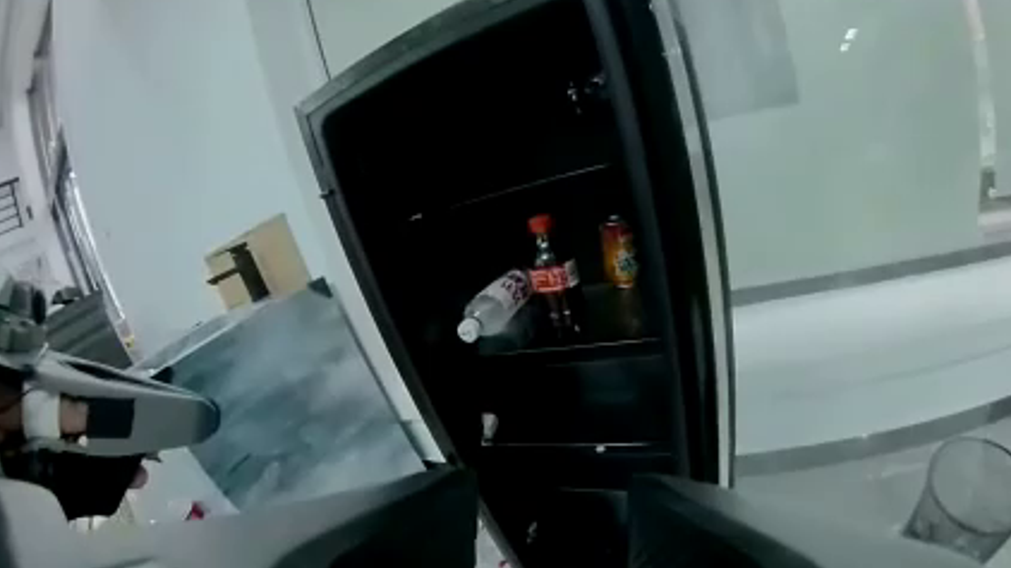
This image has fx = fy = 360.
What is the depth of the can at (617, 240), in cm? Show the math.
Physical size ~ 10.7 cm
Opposite edges: (615, 216), (623, 285)
Size in pixels = sqrt((623 - 615)**2 + (285 - 216)**2) = 69 px
Distance from the camera = focal length * physical size / size in pixels = 360 * 10.7 / 69 = 55.8 cm
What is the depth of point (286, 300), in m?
0.735
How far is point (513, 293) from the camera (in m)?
0.566
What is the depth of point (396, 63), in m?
0.286
